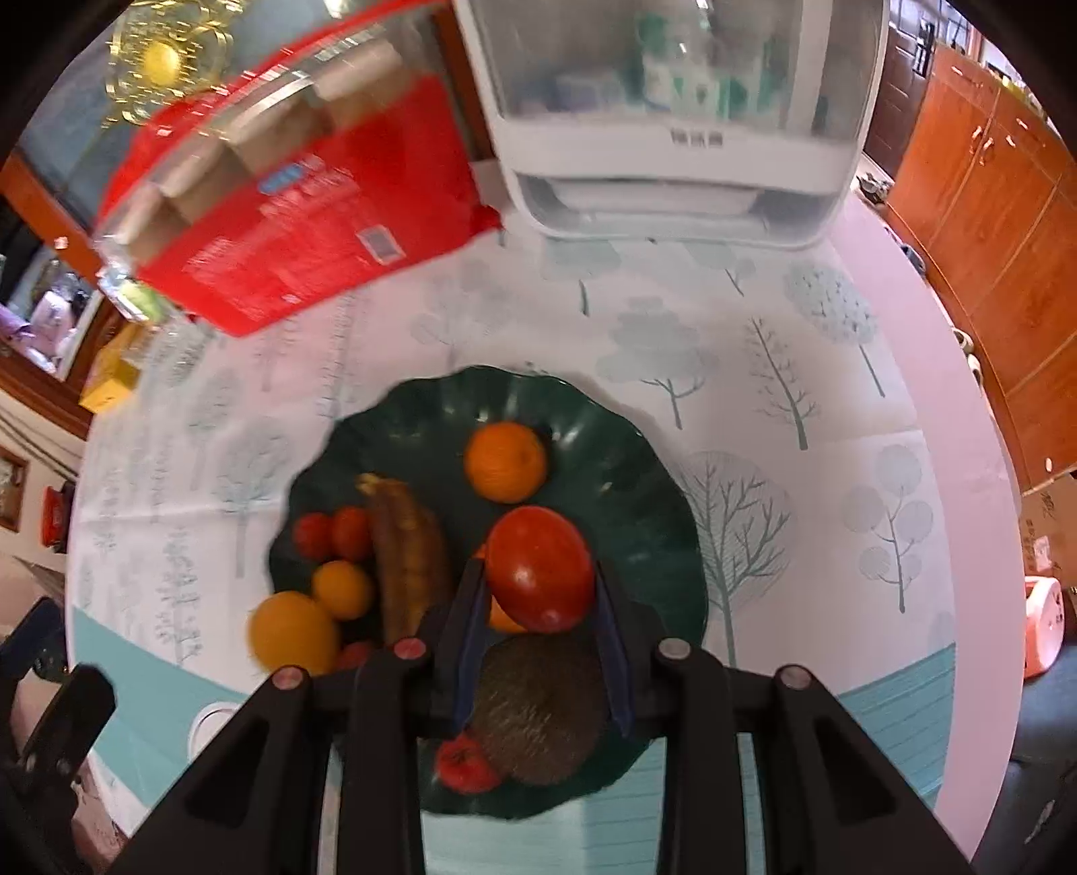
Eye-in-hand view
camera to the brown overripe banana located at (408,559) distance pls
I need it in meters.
0.176 meters
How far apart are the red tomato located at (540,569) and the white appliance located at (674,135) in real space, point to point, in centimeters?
23.5 centimeters
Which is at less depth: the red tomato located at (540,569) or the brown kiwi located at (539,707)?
the red tomato
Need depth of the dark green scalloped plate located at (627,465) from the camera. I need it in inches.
7.8 inches
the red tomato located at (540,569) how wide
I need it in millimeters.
29 millimeters
